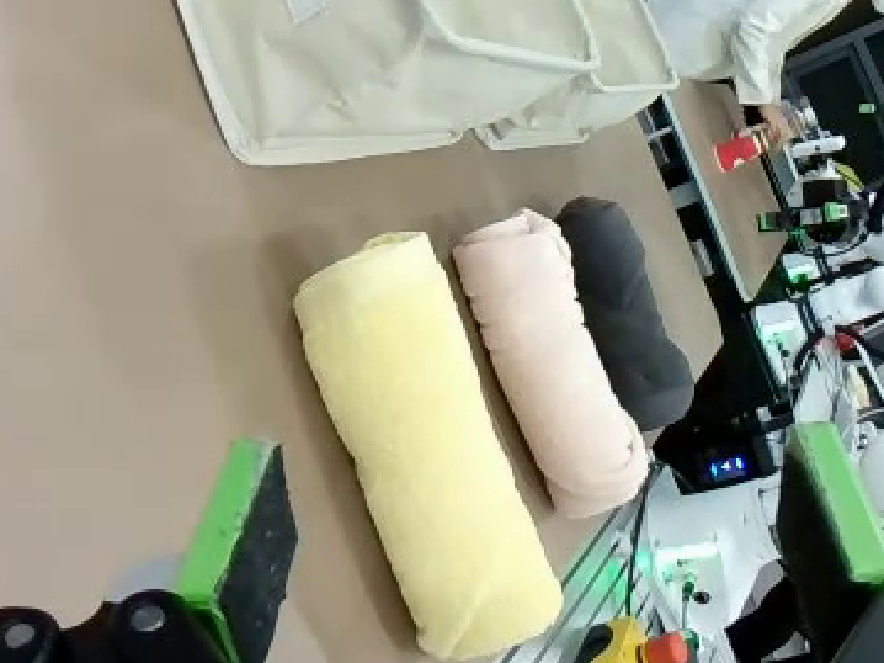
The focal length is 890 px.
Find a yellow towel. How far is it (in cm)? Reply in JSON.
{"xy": [432, 452], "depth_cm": 42.3}
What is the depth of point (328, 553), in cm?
40.2
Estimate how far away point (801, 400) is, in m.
2.36
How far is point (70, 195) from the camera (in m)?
0.34
